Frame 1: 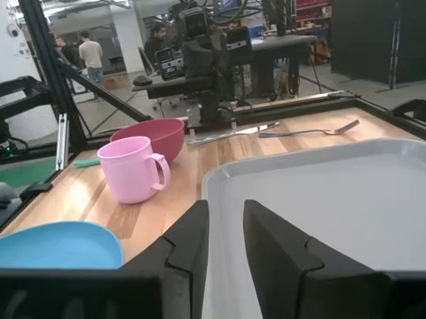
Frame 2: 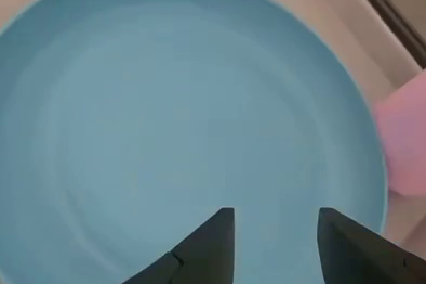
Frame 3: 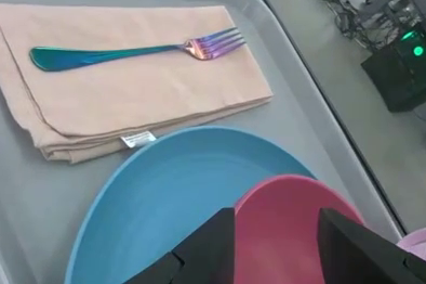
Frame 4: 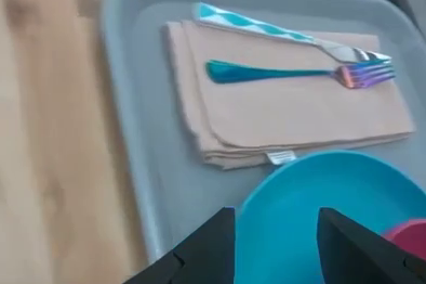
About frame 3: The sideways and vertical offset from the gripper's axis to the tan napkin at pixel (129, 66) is 10 centimetres to the left and 3 centimetres up.
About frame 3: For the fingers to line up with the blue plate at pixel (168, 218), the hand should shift 6 centimetres to the left.
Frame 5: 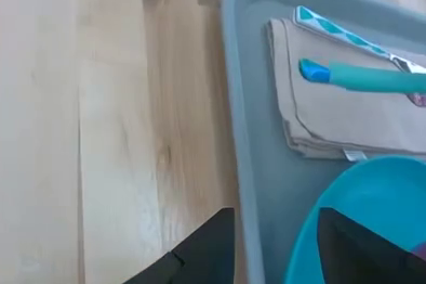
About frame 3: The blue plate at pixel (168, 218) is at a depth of 25 centimetres.
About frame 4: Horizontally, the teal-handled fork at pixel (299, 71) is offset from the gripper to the right.
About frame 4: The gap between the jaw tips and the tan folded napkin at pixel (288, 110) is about 19 centimetres.
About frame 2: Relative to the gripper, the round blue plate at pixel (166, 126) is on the left.
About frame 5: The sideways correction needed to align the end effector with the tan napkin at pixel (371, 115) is 10 centimetres to the right.
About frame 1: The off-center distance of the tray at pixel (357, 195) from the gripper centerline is 20 centimetres to the right.
